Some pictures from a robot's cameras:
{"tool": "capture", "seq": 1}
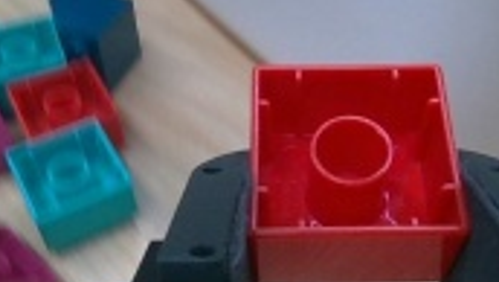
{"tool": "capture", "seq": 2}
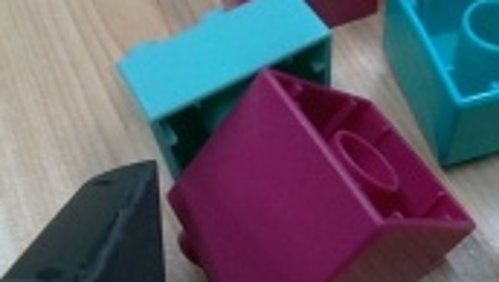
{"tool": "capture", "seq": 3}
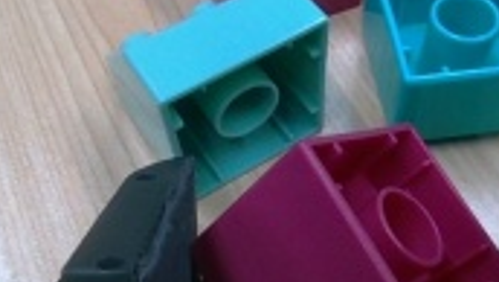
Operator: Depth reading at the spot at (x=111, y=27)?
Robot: 14.9 cm
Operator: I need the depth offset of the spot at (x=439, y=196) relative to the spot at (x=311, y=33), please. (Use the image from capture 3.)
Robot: -2.1 cm
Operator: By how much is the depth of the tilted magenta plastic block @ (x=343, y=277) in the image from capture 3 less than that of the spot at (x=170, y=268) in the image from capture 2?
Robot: 4.5 cm
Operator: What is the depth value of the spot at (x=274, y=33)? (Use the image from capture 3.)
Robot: 10.3 cm
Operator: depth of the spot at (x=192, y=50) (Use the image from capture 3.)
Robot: 10.2 cm
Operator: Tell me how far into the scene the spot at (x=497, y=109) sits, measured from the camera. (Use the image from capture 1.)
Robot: 18.5 cm
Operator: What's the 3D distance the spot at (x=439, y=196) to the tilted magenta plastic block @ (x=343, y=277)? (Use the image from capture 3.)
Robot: 2.5 cm
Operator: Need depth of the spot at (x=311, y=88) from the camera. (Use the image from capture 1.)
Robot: 10.2 cm
